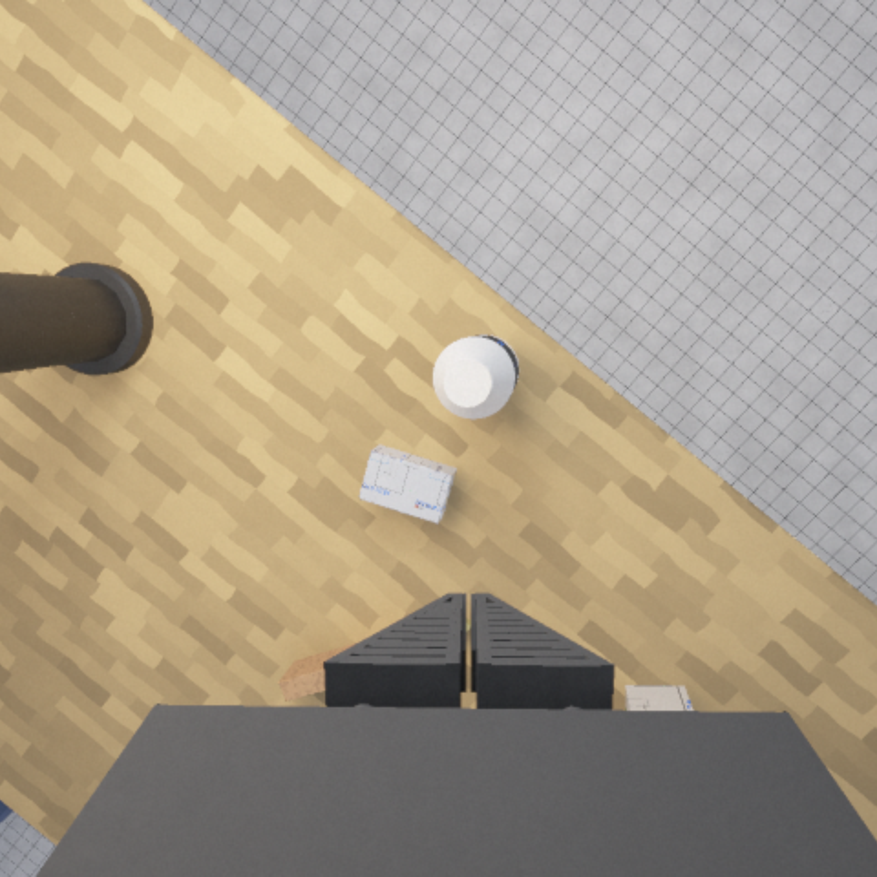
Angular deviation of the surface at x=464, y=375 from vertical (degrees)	90
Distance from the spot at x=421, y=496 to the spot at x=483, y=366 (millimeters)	149
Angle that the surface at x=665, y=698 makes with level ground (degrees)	90
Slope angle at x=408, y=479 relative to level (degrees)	0
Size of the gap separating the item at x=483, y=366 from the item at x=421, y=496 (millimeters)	54
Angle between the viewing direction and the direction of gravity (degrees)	13
